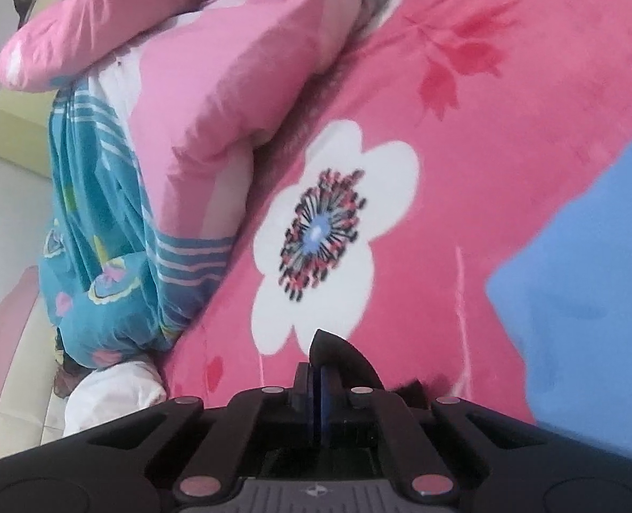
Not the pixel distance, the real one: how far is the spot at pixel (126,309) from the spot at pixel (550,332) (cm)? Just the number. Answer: 60.7
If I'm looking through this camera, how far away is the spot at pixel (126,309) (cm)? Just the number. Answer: 58.8
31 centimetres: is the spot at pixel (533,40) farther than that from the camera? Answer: No
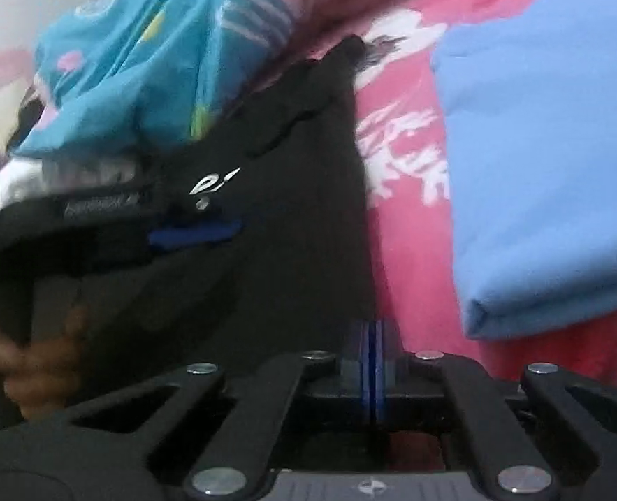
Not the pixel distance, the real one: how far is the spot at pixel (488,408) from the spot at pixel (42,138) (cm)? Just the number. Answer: 65.1
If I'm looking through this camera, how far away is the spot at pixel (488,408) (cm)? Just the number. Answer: 7.7
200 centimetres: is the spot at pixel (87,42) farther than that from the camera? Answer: No
